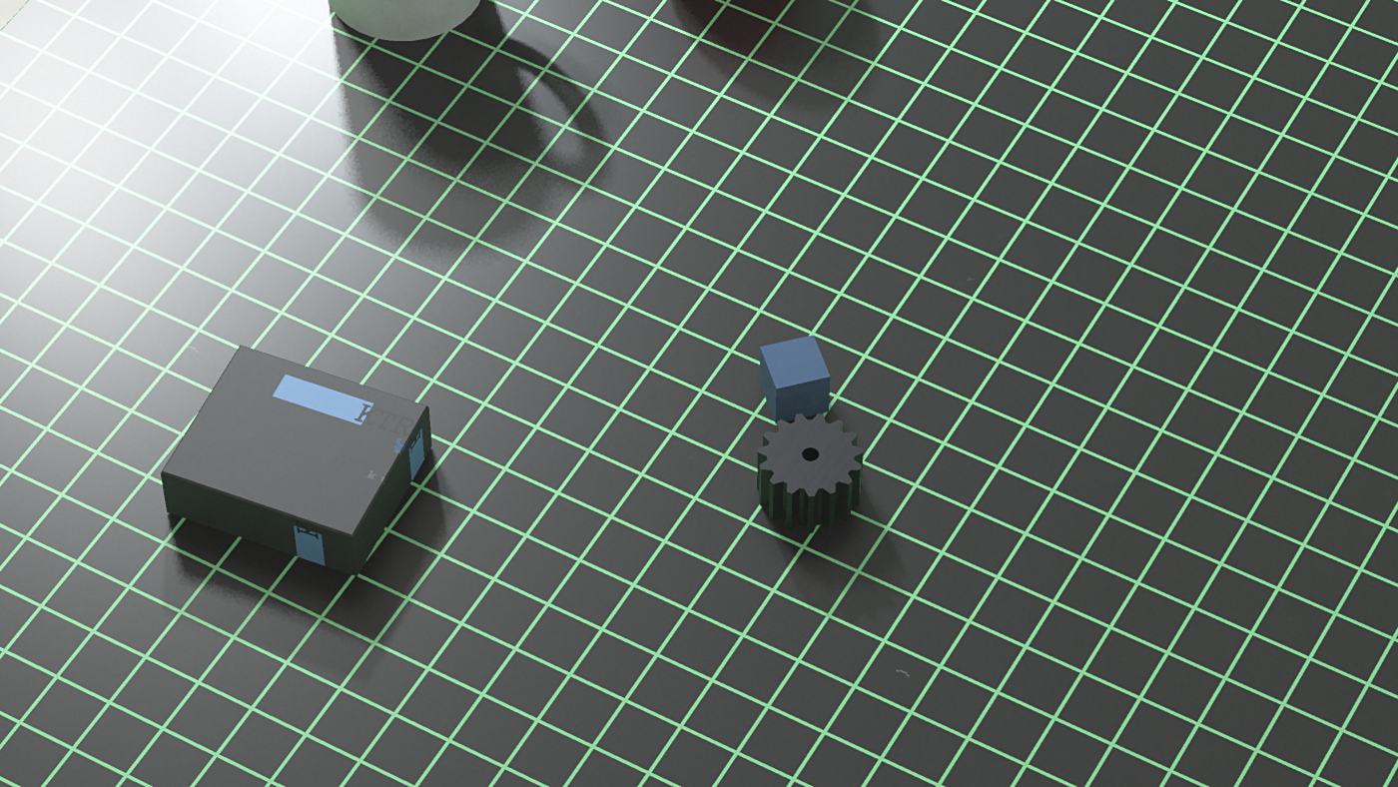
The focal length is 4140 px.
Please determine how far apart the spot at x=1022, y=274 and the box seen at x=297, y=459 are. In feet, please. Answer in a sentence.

From the spot at x=1022, y=274 to the box seen at x=297, y=459 it is 1.0 ft.

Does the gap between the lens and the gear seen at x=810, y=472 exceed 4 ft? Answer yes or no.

yes

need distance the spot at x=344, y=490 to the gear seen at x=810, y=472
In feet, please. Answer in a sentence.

The segment joining the spot at x=344, y=490 and the gear seen at x=810, y=472 has a length of 0.6 ft.

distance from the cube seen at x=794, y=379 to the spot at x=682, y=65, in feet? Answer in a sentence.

distance from the cube seen at x=794, y=379 to the spot at x=682, y=65 is roughly 0.6 ft

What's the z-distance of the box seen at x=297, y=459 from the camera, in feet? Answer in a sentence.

The z-distance from the camera to the box seen at x=297, y=459 is 5.3 ft.

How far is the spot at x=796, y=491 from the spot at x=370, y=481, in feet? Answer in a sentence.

As the crow flies, the spot at x=796, y=491 to the spot at x=370, y=481 is 0.5 ft.

